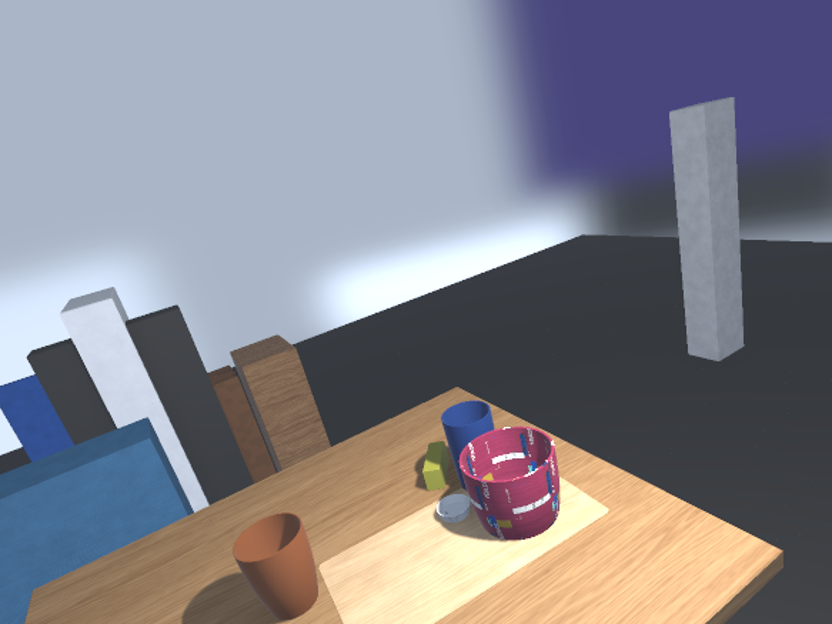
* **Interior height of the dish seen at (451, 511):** 1.2 centimeters
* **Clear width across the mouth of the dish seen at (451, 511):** 5.1 centimeters
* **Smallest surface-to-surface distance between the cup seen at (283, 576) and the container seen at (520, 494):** 22.6 centimeters
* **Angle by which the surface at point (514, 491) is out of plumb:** 1 deg
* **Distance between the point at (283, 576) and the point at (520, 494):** 32.0 centimeters
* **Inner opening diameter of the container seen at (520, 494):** 13.1 centimeters
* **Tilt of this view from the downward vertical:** 74 deg
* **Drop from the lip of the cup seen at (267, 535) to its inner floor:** 10.6 centimeters
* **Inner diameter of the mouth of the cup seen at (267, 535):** 8.7 centimeters
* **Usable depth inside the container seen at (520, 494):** 10.3 centimeters
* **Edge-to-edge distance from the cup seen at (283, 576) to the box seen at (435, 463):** 22.3 centimeters
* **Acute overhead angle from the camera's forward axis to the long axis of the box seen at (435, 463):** 13 deg
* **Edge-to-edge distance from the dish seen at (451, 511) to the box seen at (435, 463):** 4.5 centimeters
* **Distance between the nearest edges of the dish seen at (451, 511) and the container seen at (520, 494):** 1.2 centimeters
